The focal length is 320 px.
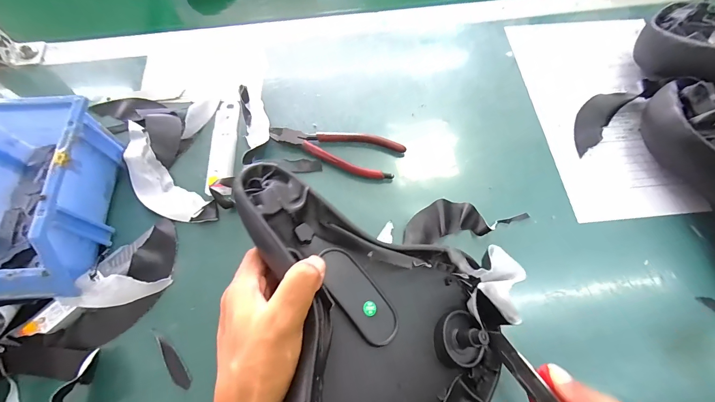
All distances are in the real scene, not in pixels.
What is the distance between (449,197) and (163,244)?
11.82 inches

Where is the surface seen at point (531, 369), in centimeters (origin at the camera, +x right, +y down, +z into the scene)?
(13.0, 12.6, 23.6)

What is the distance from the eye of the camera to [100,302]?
293 mm

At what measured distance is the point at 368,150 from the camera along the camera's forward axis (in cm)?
37.4

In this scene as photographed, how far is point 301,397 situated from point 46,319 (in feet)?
0.906

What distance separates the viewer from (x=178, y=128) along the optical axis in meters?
0.372

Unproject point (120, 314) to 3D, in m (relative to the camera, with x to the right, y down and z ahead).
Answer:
(-0.220, 0.105, 0.295)

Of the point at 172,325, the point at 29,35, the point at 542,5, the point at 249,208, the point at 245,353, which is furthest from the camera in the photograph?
the point at 29,35

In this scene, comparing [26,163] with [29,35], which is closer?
[26,163]

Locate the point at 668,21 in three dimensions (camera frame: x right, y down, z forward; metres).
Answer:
(0.375, -0.217, 0.382)

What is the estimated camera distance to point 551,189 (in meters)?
0.355

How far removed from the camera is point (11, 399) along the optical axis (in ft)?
0.878

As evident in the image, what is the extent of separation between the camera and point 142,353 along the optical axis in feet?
0.929

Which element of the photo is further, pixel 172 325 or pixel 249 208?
pixel 172 325

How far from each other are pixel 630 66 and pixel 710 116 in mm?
153

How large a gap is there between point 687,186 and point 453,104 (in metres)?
0.266

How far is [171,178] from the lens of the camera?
0.351 meters

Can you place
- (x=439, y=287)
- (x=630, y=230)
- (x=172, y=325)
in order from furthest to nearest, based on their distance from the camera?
(x=630, y=230) → (x=172, y=325) → (x=439, y=287)

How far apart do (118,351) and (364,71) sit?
40.0 centimetres

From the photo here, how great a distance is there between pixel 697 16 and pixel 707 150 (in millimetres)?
183

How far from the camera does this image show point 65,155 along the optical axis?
280 mm

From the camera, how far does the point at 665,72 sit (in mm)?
377

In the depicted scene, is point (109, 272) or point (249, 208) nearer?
point (249, 208)
